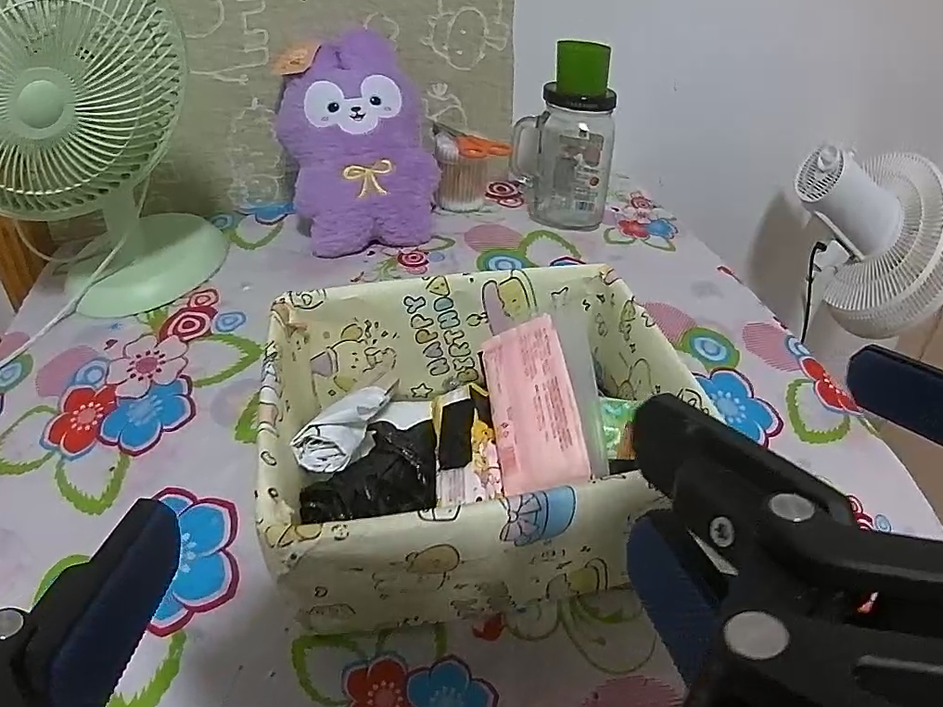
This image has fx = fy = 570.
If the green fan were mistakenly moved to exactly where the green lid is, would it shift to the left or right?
right
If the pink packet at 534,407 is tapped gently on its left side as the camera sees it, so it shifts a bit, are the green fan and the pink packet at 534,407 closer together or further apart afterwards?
further apart
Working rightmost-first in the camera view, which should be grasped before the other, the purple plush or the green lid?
the green lid
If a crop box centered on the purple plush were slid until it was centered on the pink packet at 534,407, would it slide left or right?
right
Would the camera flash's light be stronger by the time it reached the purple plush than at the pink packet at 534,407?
no
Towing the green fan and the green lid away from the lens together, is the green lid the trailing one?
no
